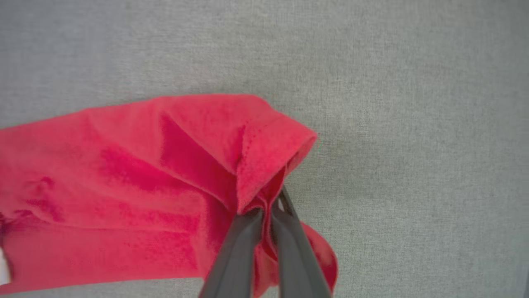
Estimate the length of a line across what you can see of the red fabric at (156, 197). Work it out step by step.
Real span: about 13.3 cm
Opposite edges: (156, 278), (158, 98)
Apparent span = sqrt((158 - 156)^2 + (278 - 98)^2) = 180 px
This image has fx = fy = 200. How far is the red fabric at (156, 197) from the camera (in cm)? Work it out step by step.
Distance = focal length * real span / apparent span = 200 * 13.3 / 180 = 14.8 cm
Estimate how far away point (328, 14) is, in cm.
16.4
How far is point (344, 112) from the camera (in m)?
0.159
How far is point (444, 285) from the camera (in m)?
0.153
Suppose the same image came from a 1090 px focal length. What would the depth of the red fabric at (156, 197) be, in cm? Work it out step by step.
Distance = focal length * real span / apparent span = 1090 * 13.3 / 180 = 80.5 cm
